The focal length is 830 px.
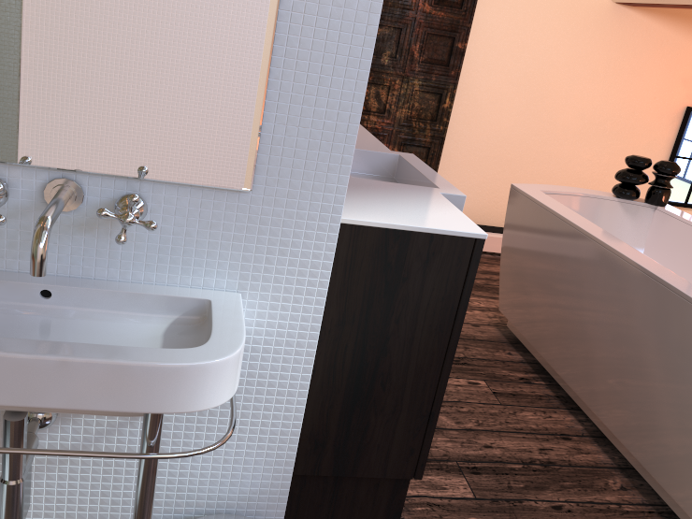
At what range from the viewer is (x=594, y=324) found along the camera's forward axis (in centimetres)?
287

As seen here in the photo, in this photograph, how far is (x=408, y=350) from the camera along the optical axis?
1890 mm

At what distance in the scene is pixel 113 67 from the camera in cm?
133

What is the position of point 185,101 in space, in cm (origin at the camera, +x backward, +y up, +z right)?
(-136, 25, -26)

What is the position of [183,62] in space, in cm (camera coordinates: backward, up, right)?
(-134, 31, -26)

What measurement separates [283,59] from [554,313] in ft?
6.90

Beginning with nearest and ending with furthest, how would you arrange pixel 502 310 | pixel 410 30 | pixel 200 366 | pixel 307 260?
pixel 200 366 → pixel 307 260 → pixel 502 310 → pixel 410 30

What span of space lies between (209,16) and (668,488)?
1898 millimetres

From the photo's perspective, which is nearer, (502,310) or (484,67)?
(502,310)

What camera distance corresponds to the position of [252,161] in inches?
55.5

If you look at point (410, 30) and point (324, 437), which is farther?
point (410, 30)

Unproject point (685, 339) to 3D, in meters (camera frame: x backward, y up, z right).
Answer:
(-2.34, -0.23, 0.97)

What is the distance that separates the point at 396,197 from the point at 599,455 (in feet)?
4.31

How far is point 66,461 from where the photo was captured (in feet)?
5.22

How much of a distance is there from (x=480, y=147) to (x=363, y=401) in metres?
3.44

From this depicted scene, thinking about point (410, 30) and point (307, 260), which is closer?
point (307, 260)

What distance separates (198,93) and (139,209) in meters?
0.21

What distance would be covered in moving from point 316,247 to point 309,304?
11 centimetres

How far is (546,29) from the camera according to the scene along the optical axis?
16.2 ft

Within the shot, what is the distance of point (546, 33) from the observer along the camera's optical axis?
16.2 feet

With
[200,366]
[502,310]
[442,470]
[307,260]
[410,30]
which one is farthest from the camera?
[410,30]

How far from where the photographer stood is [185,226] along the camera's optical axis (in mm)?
1452

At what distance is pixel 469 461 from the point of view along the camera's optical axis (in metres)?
2.59
